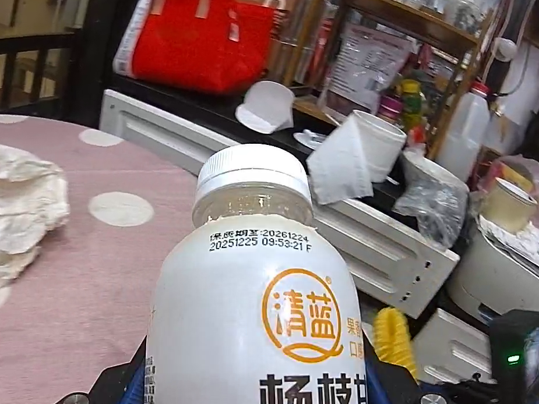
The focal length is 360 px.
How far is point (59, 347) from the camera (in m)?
0.212
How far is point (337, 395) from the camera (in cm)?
7.8
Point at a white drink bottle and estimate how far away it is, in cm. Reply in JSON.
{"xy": [256, 376], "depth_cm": 7.6}
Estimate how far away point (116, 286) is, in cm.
27.6
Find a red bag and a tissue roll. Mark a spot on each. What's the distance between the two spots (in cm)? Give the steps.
Red bag: pixel (204, 32), depth: about 58.9 cm
Tissue roll: pixel (358, 155), depth: about 53.7 cm
Difference in the image plane: about 36.8 cm
Depth difference = 58.9 - 53.7 = 5.2 cm
Straight-line distance = sqrt(difference in the image plane^2 + depth difference^2) = sqrt(36.8^2 + 5.2^2) = 37.2 cm
